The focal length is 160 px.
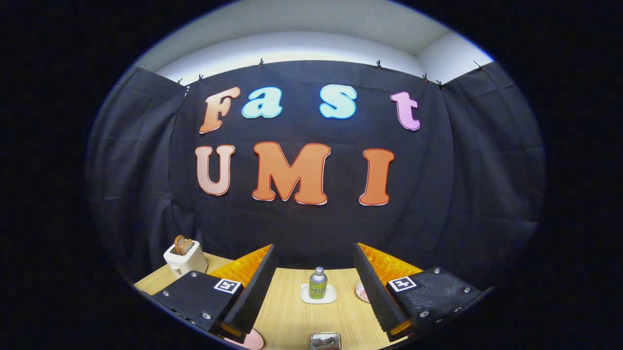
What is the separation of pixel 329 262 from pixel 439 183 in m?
0.791

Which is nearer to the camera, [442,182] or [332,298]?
[332,298]

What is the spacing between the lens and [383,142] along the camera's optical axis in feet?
2.319

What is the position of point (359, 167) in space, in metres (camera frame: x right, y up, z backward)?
(0.208, 0.074, -0.716)

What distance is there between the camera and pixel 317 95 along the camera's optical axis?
0.694 metres

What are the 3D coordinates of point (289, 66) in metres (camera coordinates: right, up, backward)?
(-0.148, 0.765, -0.678)

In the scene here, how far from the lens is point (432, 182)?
704mm

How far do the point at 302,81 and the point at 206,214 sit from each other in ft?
3.335

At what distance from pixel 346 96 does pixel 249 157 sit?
598mm

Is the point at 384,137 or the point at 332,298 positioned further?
the point at 384,137

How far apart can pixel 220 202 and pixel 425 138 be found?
3.940ft

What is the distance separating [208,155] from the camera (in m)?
0.731

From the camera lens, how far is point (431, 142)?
2.285 ft

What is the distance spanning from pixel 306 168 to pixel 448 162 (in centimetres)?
82.7

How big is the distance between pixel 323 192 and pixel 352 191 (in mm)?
136

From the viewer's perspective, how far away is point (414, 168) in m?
0.712

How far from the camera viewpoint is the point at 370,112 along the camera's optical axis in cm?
69.7

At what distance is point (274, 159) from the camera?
72.1 centimetres

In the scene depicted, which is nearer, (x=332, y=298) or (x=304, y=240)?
(x=332, y=298)

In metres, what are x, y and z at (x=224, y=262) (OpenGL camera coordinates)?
(-0.482, -0.492, -0.639)

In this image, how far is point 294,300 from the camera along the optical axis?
0.431 m
